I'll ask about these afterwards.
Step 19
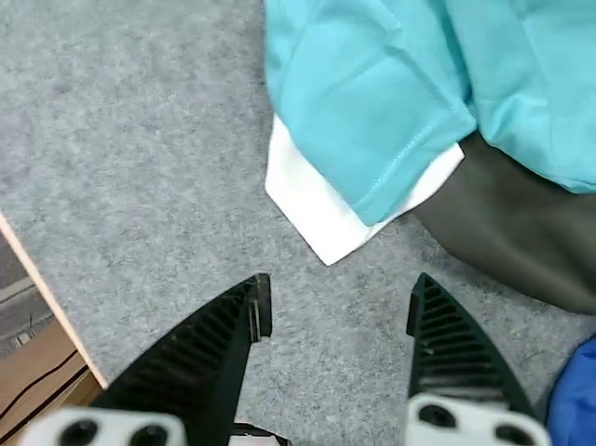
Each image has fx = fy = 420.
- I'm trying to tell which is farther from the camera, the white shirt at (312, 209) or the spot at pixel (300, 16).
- Of the white shirt at (312, 209) and the spot at pixel (300, 16), the more distant from the viewpoint is the white shirt at (312, 209).
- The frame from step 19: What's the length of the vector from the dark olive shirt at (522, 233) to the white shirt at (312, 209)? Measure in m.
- A straight line from the dark olive shirt at (522, 233) to the white shirt at (312, 209) would be 0.124 meters long.
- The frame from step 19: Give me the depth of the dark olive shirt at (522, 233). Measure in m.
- The dark olive shirt at (522, 233) sits 0.251 meters from the camera.
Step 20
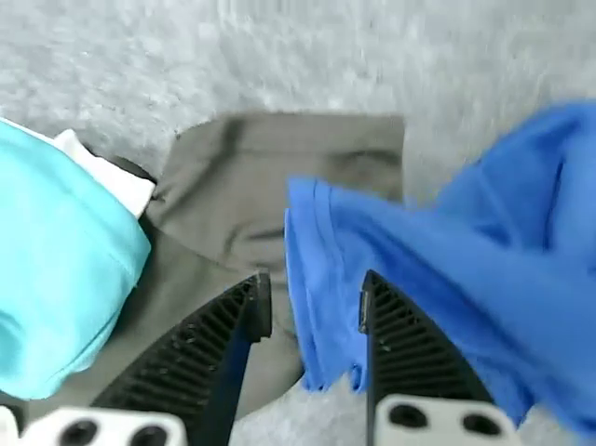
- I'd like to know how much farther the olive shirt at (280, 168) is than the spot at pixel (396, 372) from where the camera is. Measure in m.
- The depth gap between the spot at pixel (396, 372) and the farther olive shirt at (280, 168) is 0.096 meters.
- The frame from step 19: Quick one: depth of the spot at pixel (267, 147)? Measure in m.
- Looking through the camera, the spot at pixel (267, 147) is about 0.252 meters away.
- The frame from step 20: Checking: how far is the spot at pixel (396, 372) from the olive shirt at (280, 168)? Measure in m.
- The olive shirt at (280, 168) lies at a distance from the spot at pixel (396, 372) of about 0.113 meters.
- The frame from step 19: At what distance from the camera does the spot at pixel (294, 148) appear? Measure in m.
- Measured from the camera, the spot at pixel (294, 148) is 0.246 meters away.
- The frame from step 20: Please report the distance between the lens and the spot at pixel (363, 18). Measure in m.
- In camera coordinates, the spot at pixel (363, 18) has a depth of 0.187 meters.
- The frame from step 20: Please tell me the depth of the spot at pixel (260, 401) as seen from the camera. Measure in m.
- The range from the camera to the spot at pixel (260, 401) is 0.205 meters.
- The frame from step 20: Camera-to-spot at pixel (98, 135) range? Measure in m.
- The spot at pixel (98, 135) lies at roughly 0.190 meters from the camera.
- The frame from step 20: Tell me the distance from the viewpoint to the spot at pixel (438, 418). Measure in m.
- The image puts the spot at pixel (438, 418) at a depth of 0.073 meters.
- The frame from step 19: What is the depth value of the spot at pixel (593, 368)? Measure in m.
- Looking through the camera, the spot at pixel (593, 368) is about 0.271 meters away.
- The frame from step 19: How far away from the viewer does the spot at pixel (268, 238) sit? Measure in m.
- The z-distance from the camera to the spot at pixel (268, 238) is 0.259 meters.
